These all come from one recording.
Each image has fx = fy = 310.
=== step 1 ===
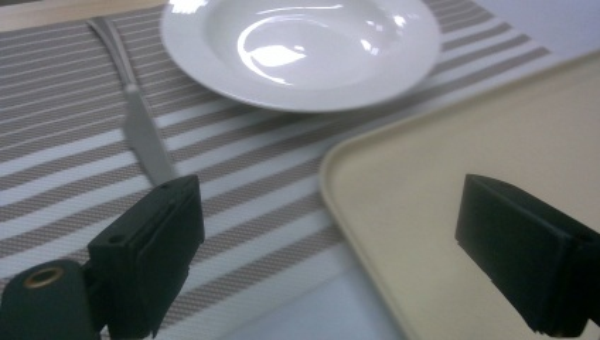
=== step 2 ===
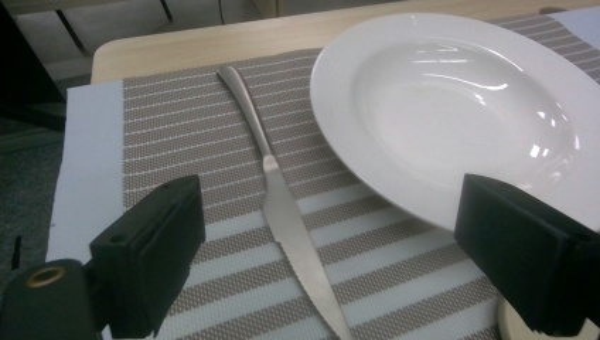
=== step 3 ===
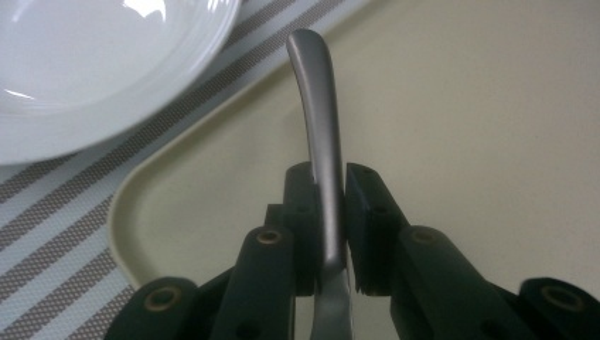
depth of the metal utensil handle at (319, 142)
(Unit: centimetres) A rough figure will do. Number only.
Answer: 10
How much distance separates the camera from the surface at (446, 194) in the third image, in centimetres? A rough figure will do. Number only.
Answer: 17
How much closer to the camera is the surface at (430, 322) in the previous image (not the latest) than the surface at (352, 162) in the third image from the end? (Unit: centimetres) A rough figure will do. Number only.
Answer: 4
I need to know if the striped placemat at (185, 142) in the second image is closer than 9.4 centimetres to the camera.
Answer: no
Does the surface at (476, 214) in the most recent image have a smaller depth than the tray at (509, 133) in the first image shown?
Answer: yes
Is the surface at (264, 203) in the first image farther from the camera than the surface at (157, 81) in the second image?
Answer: no
